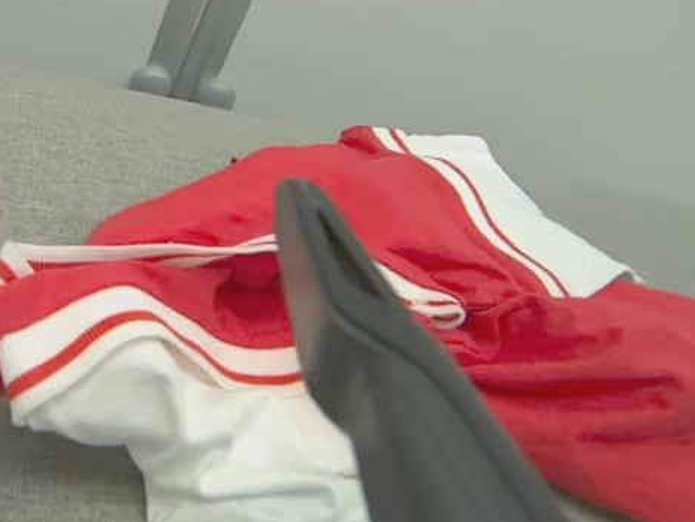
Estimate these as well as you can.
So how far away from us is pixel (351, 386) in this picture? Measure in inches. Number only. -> 3.5
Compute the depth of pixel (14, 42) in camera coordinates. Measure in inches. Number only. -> 23.5
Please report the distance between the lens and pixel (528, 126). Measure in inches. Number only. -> 34.5
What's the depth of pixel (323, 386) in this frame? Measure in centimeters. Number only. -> 9.2
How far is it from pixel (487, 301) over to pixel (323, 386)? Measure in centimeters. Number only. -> 20.1
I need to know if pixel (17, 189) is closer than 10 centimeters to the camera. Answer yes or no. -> no
